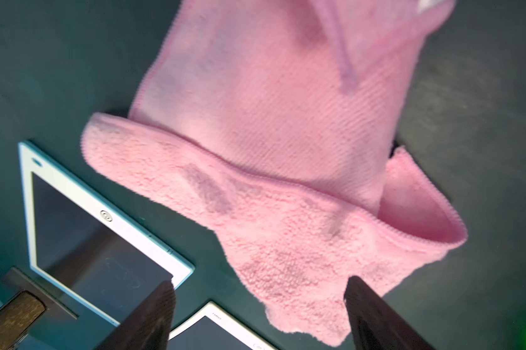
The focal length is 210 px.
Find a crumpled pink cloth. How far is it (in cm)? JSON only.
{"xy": [280, 145], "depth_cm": 10.6}
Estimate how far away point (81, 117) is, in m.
0.151
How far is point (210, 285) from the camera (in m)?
0.212
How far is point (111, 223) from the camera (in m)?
0.203
